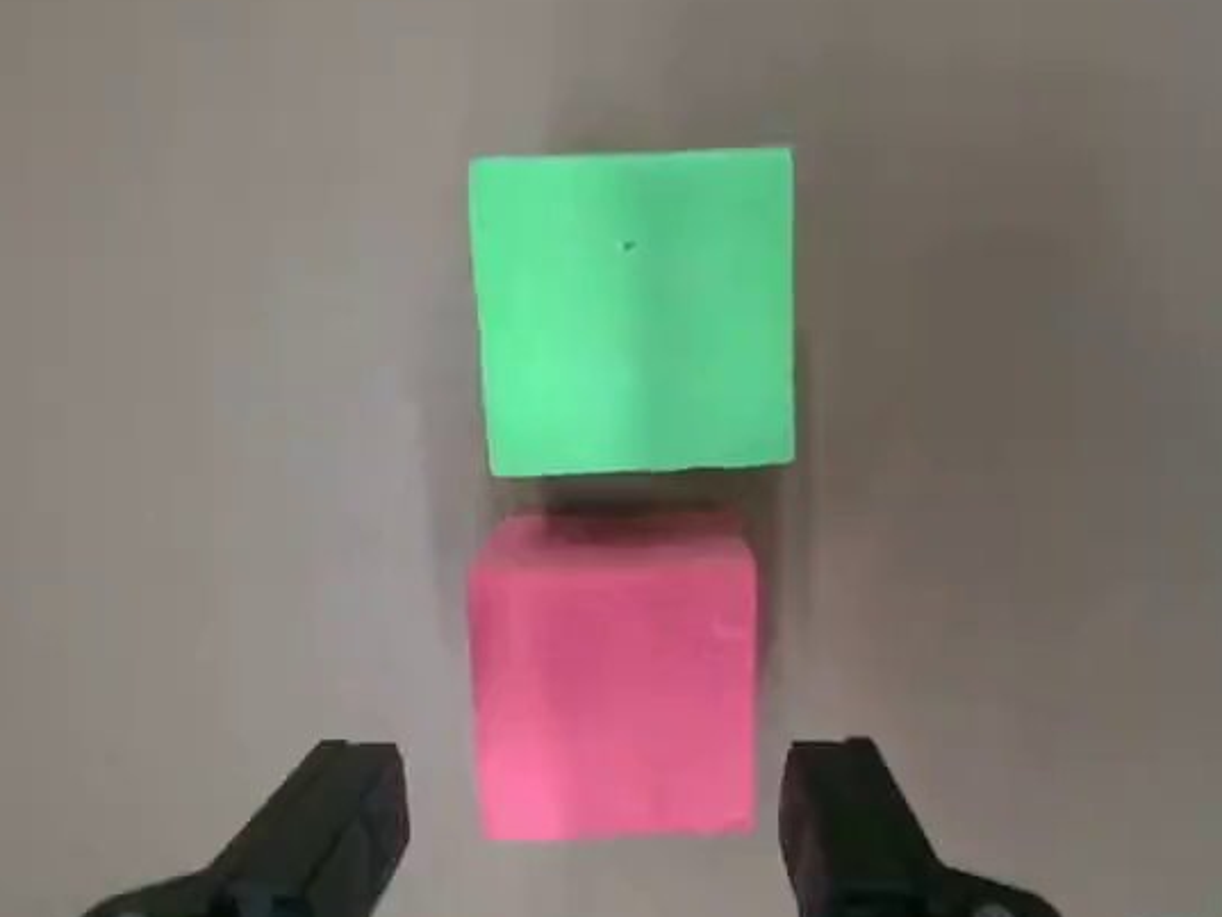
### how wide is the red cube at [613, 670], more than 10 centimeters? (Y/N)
N

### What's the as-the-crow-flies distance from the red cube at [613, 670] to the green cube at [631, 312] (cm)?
7.2 centimeters

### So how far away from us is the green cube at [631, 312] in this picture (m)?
0.167 meters

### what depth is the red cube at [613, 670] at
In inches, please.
7.1 inches

